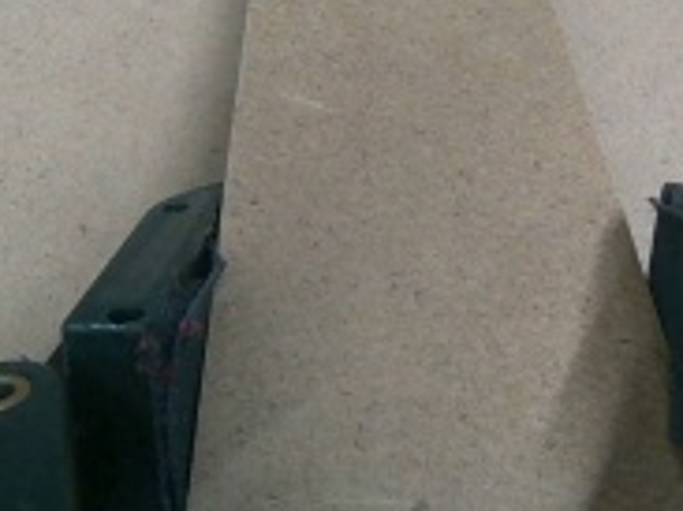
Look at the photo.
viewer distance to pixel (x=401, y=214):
9.5 cm
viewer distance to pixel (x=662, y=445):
8.3 cm
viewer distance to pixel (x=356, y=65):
11.3 cm
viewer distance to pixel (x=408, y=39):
12.0 cm
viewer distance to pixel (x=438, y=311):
8.9 cm
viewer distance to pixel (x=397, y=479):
7.8 cm
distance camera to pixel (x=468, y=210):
9.6 cm
